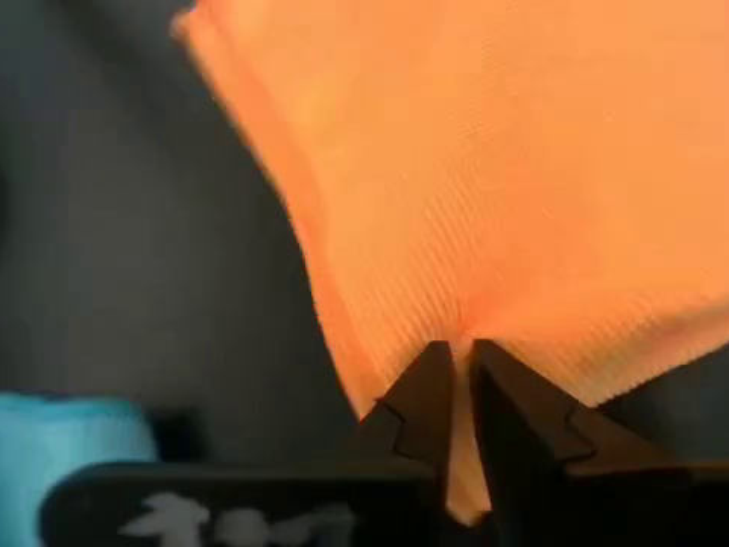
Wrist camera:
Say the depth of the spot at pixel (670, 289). 104 millimetres
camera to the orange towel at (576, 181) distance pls 120 millimetres
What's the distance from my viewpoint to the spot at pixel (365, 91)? 149 millimetres
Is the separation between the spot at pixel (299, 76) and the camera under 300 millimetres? yep
